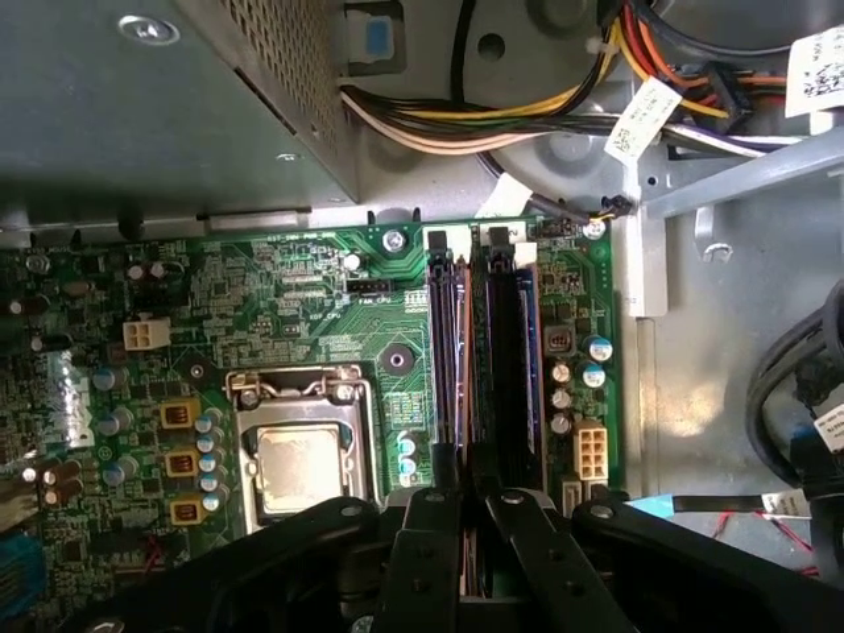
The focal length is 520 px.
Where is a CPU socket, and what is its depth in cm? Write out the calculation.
Pixel: (306, 422)
Opposite edges: (239, 452), (374, 433)
Span in the image = √((374 − 239)² + (452 − 433)²) = 136 px
Actual span ≈ 5.0 cm
Depth = focal length × actual span ÷ span in the image = 520 × 5.0 ÷ 136 = 19.1 cm
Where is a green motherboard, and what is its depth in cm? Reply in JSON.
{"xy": [145, 350], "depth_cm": 19.4}
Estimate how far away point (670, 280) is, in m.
0.205
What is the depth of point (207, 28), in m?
0.064
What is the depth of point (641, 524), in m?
0.105
